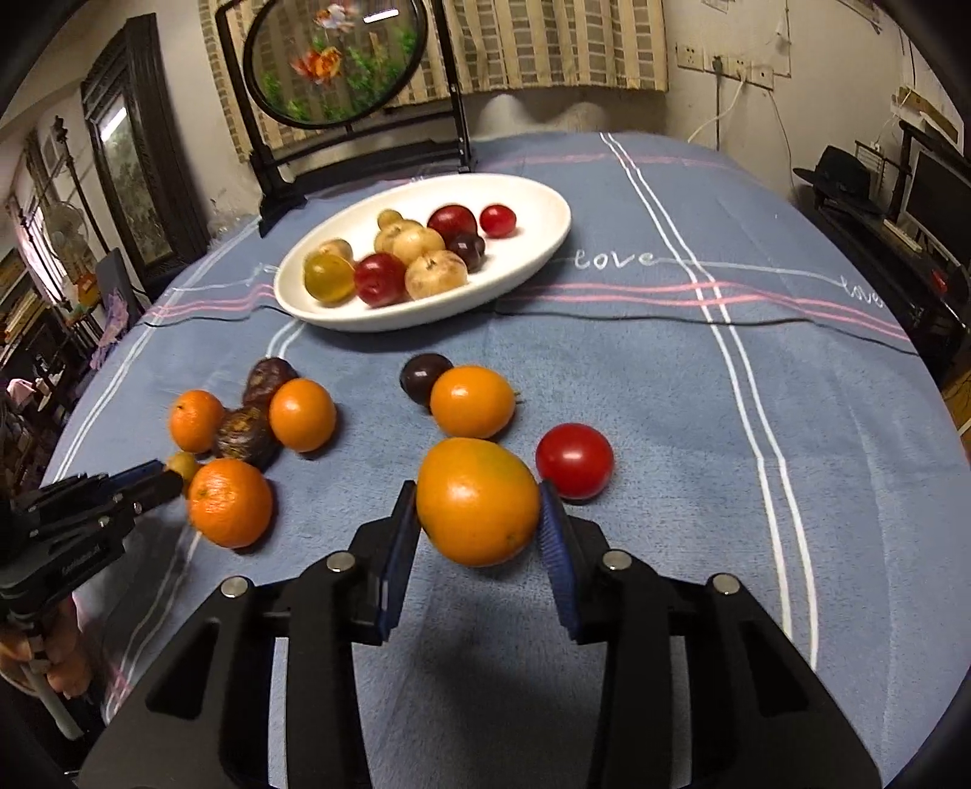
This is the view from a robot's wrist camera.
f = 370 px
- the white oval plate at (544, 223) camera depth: 11.3 inches
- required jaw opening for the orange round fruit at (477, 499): 1.4 inches
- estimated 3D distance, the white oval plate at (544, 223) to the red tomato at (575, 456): 8.9 inches
